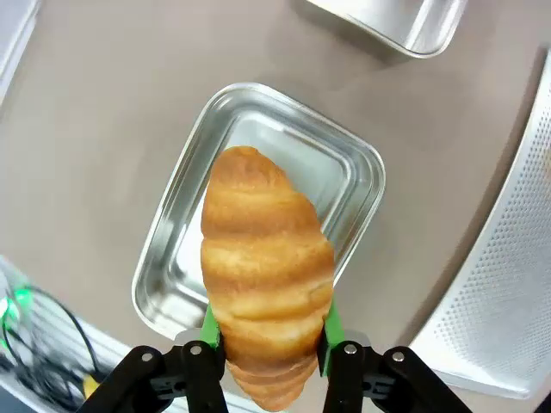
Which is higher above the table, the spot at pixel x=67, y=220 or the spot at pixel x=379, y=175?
It's the spot at pixel x=379, y=175.
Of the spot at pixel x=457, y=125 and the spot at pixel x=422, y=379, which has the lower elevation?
The spot at pixel x=457, y=125 is lower.
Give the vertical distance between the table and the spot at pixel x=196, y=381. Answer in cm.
Its height is 17.7 centimetres.
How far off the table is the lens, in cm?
The camera is at 24.7 centimetres.
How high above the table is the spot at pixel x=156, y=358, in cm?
It's 16.9 centimetres up.
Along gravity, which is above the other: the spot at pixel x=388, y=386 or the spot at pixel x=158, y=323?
It's the spot at pixel x=388, y=386.
